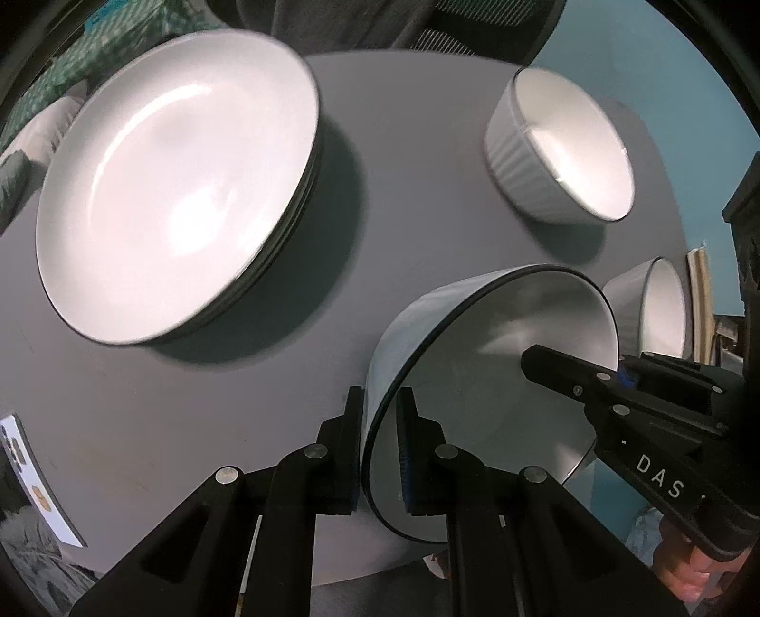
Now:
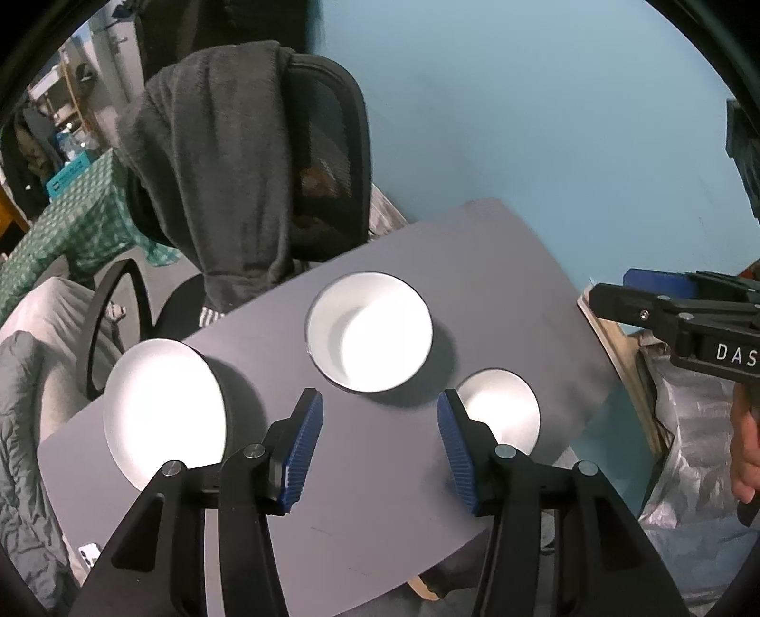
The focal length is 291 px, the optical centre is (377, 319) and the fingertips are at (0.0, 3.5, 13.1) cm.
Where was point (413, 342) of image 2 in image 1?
[610, 190]
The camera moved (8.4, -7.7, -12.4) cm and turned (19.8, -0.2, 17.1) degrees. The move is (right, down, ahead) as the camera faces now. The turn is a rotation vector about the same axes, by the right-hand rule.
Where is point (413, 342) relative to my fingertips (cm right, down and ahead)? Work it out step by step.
Match in image 1: (610, 190)
Lens distortion: too large to triangulate
Depth by eye ≈ 27.4 cm
Right of the camera = (x - centre x) · depth / focal length = (413 - 377) · 27.4 / 291 = 3.4 cm
Down from the camera = (y - centre y) · depth / focal length = (342 - 319) · 27.4 / 291 = 2.2 cm
Offset = (right, down, depth) - fingertips = (3.4, 2.2, 27.4) - (0.0, 3.5, 13.1) = (3.4, -1.3, 14.3) cm
Is that point where the fingertips would close? no
